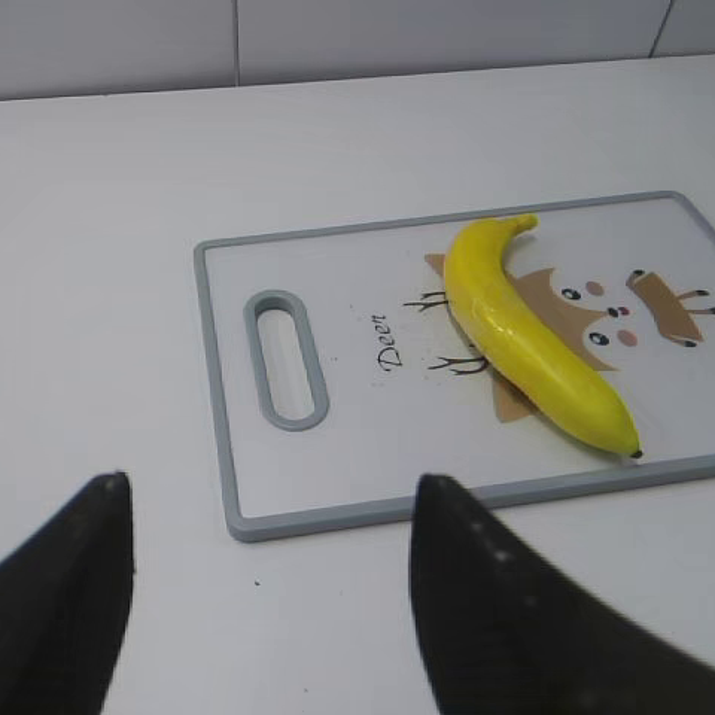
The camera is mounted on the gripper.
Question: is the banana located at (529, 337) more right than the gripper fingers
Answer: Yes

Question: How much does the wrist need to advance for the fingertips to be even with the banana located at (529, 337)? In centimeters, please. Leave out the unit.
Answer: 28.8

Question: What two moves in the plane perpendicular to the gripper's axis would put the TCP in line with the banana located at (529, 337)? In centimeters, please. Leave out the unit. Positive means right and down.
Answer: [14.9, 7.4]

